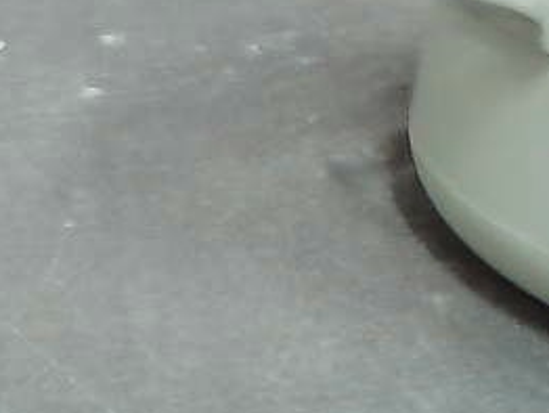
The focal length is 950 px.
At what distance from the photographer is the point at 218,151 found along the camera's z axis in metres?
0.431

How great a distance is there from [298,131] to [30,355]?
19.6cm

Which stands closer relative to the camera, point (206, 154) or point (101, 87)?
point (206, 154)

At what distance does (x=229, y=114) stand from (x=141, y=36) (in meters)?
0.112

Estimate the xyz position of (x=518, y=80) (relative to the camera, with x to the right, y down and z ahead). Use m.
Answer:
(0.072, -0.037, 0.297)

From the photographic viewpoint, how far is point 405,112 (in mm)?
478

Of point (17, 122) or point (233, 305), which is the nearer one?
point (233, 305)

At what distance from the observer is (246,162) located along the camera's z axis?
1.393 ft

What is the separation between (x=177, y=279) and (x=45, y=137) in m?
0.129

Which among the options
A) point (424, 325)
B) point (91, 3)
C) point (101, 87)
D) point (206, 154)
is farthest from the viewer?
point (91, 3)

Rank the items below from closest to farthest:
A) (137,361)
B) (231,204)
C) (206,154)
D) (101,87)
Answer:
(137,361), (231,204), (206,154), (101,87)

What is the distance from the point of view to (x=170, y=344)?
31.1 cm

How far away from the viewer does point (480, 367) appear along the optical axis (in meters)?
0.312

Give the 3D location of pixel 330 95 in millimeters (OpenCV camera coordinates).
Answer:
(27, -56, 492)

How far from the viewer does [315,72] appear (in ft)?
1.691

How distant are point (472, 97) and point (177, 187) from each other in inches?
5.33

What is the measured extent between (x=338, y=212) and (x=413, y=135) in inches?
1.65

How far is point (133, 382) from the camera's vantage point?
294mm

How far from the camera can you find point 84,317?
1.051 ft

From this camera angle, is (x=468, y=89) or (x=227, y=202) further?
(x=227, y=202)

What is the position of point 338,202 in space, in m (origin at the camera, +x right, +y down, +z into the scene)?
(0.026, -0.002, 0.399)

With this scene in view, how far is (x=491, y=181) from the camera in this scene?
318mm

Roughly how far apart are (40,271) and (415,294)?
13.6 centimetres
